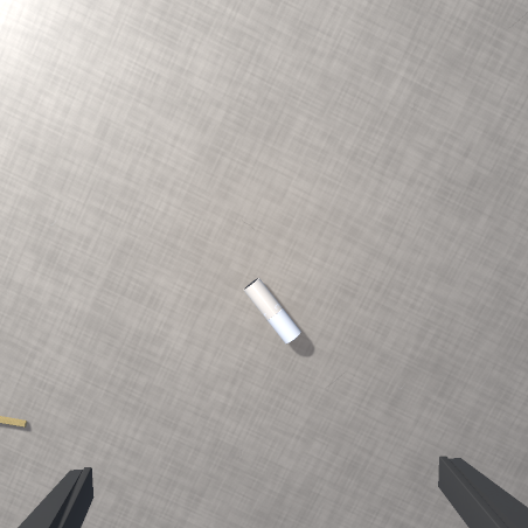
Question: how far the driver bit @ (0, 419) from gripper fingers
Roughly is fine. Tell me briefly.
Answer: Roughly 35 cm.

Question: how far the battery @ (272, 311) from gripper fingers
Roughly is fine. Tell me briefly.
Answer: Roughly 28 cm.

Question: how far the spot at pixel (1, 322) from gripper fingers
Roughly is fine. Tell me briefly.
Answer: Roughly 34 cm.

